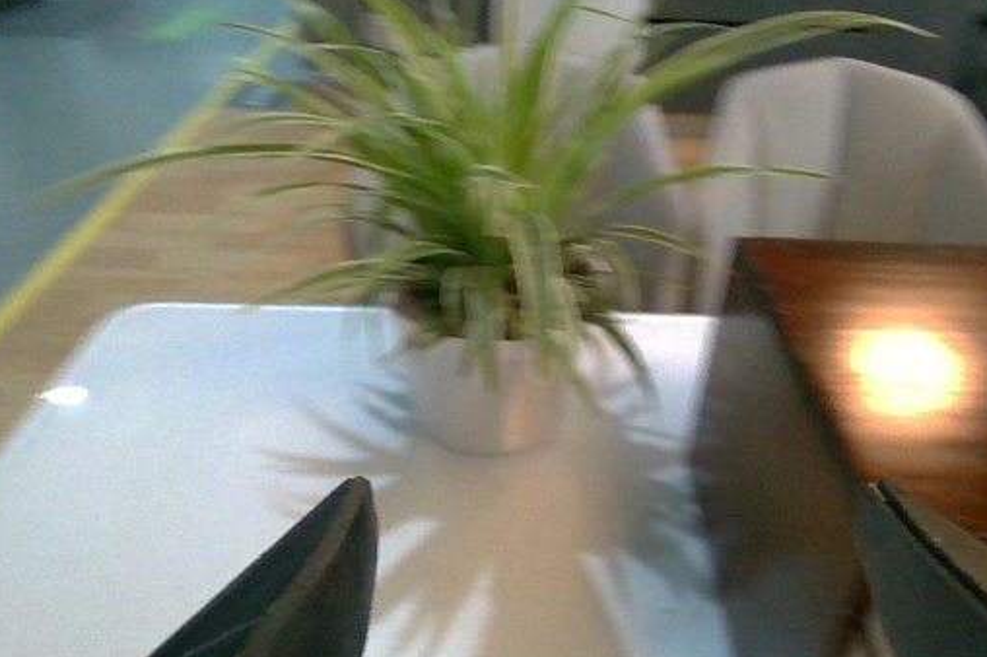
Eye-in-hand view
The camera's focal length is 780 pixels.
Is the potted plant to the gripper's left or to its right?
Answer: left
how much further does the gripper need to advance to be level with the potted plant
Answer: 40.8 centimeters
